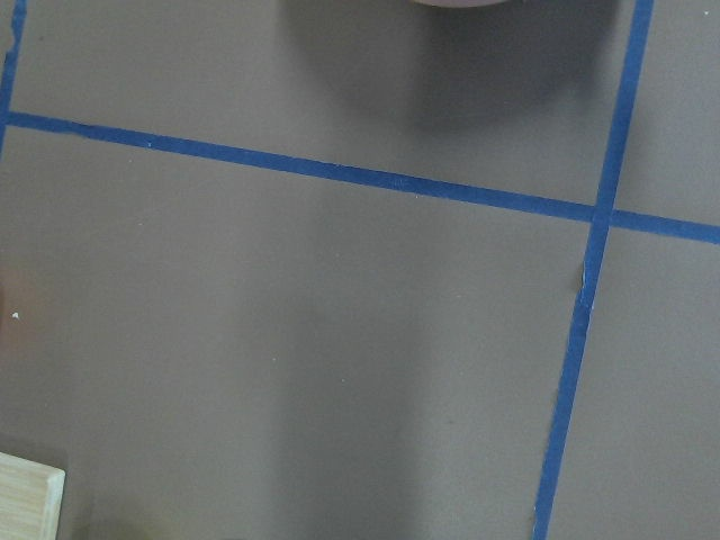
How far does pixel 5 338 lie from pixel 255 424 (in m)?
0.19

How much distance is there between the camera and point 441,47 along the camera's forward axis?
317 mm

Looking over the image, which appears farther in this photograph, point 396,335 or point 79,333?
point 79,333

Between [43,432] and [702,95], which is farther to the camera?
[43,432]

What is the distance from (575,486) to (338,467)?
144 millimetres

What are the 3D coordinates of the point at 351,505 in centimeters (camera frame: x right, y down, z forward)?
(-0.6, 15.0, 32.9)

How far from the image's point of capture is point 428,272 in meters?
0.32

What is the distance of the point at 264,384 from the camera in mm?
335

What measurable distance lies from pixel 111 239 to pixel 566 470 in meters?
0.32

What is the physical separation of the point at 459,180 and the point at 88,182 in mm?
246

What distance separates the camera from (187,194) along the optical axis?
1.117ft

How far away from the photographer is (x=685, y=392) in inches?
11.86

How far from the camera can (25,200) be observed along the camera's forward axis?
0.36 metres

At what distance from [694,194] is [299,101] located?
0.24m

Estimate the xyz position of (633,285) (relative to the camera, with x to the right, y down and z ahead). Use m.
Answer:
(0.159, 0.010, 0.304)

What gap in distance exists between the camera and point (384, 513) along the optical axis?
326 millimetres

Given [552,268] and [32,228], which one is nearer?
[552,268]

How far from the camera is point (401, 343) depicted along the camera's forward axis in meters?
0.32

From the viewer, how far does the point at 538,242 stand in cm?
31.1

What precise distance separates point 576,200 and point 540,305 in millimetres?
65

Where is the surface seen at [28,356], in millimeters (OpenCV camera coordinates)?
(-228, 60, 356)
